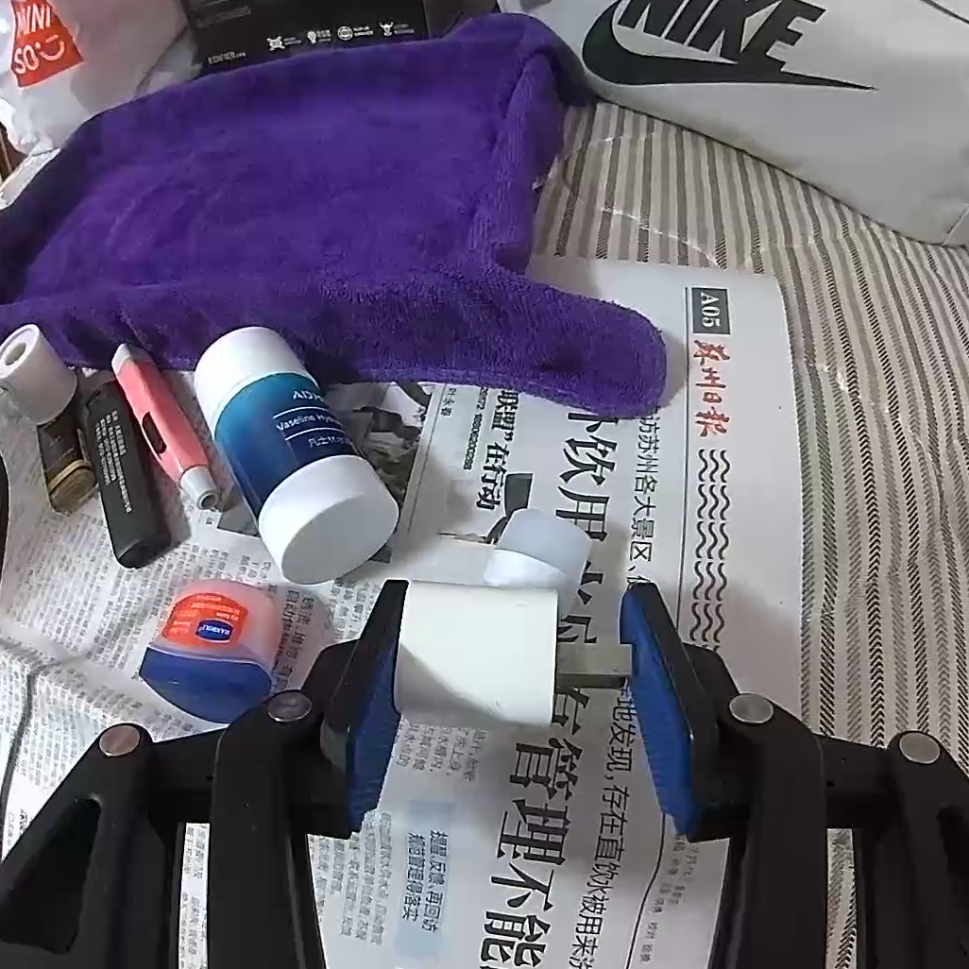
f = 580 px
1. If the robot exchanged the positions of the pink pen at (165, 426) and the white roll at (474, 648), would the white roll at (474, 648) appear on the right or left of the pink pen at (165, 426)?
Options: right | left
left
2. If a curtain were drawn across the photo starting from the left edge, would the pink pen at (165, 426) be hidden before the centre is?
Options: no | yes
yes
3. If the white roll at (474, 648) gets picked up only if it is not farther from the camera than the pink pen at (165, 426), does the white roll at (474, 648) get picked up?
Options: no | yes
yes
